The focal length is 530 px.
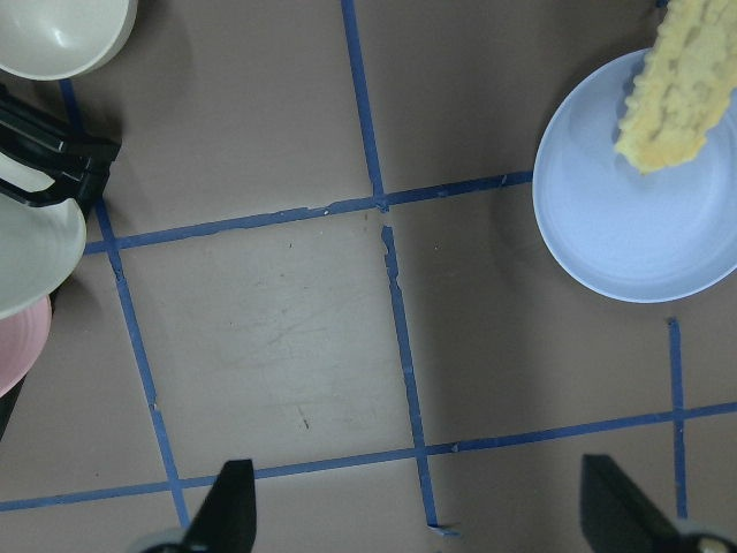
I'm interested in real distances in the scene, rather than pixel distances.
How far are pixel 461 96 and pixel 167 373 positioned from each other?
0.356 metres

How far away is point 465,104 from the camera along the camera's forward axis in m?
0.433

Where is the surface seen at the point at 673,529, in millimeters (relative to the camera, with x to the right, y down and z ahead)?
(64, 54, 113)

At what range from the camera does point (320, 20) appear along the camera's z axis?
42.0cm

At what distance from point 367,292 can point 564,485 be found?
26.8 cm

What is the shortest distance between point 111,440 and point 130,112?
0.996 feet

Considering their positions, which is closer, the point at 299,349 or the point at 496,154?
the point at 496,154

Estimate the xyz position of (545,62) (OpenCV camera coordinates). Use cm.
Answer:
(13.7, -17.0, 42.5)

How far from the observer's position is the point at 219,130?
44.0cm

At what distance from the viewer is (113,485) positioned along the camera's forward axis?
1.697 feet

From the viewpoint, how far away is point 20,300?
1.180 feet

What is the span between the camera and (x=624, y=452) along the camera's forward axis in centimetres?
50.2

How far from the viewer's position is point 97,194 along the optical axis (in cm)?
44.1

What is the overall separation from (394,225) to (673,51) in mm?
242

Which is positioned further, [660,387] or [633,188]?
[660,387]

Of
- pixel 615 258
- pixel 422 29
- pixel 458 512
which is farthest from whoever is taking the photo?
pixel 458 512

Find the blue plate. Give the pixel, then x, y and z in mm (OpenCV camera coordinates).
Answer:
(622,218), at (210, -48, 449)

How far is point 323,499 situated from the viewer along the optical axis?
517 millimetres
